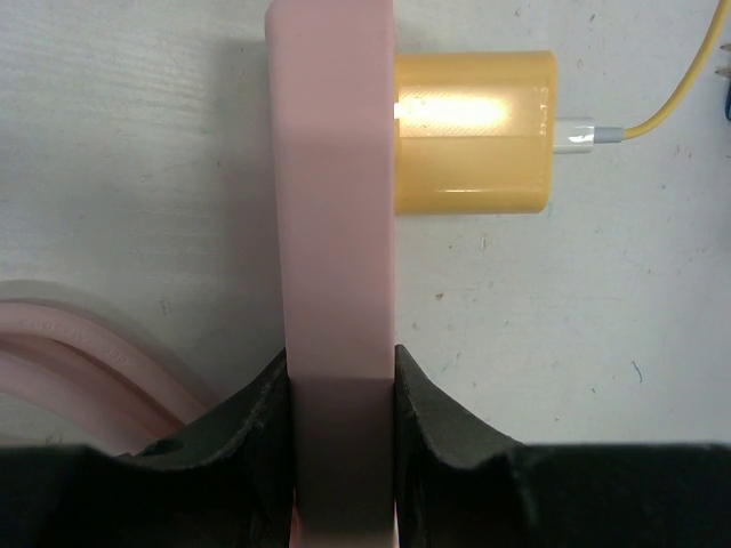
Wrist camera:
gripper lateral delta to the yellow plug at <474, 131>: right 3.5 centimeters
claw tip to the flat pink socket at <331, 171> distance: 6.9 centimeters
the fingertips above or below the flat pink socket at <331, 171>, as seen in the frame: below
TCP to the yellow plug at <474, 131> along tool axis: 2.4 centimeters
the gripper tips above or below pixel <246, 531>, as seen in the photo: above
